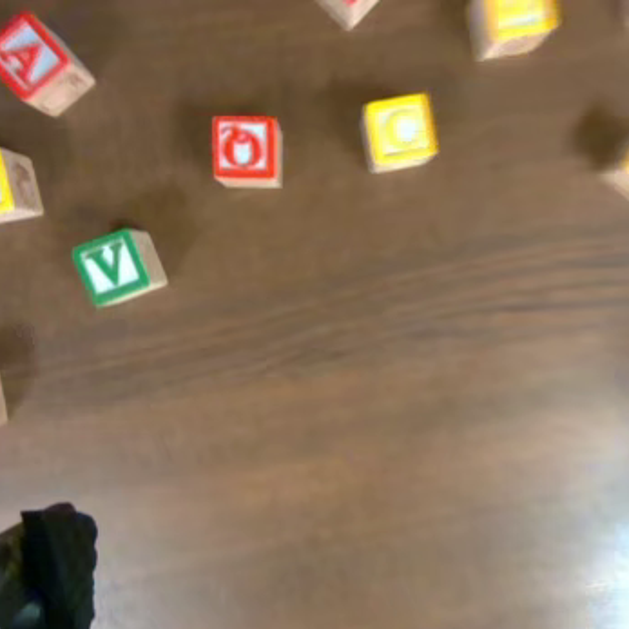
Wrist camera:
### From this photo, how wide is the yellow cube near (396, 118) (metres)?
The yellow cube near (396, 118): about 0.036 m.

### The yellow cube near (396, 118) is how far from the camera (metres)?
It's 0.303 m away.

